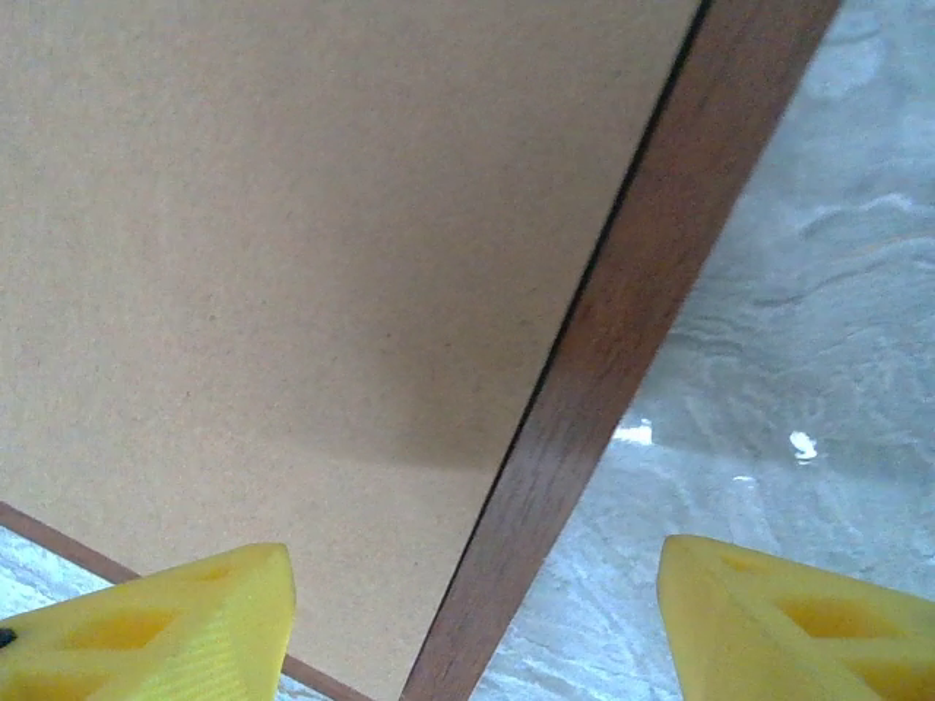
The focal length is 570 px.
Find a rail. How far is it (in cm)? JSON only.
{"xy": [643, 308], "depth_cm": 10.3}
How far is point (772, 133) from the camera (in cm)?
9.0
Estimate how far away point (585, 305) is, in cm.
10.6
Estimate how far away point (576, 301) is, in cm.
10.6
